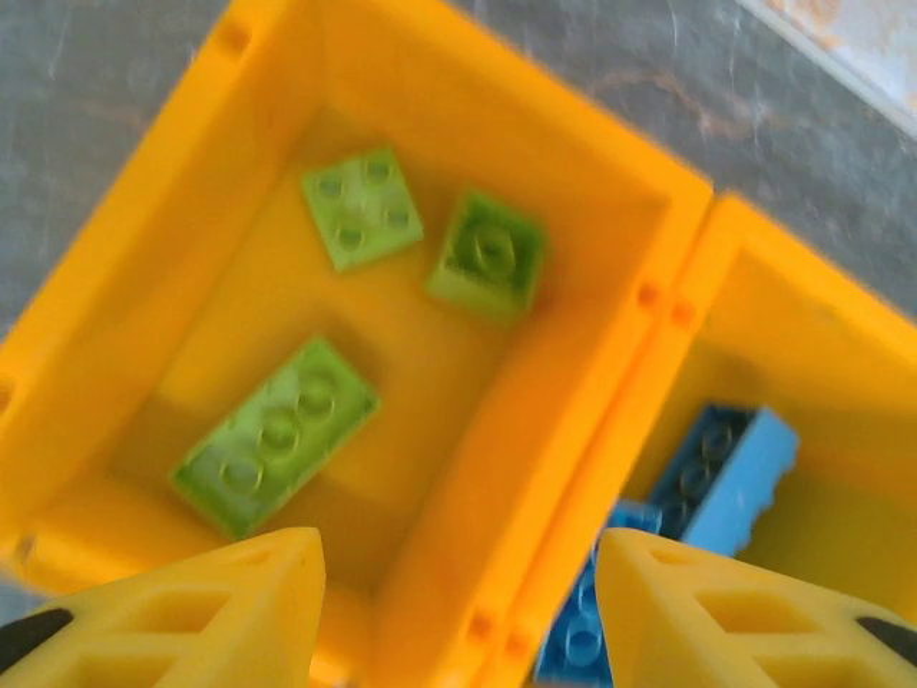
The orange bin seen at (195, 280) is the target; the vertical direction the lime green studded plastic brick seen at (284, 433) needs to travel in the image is up.
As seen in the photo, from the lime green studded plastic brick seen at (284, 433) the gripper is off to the right.
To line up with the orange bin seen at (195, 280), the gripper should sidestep left.
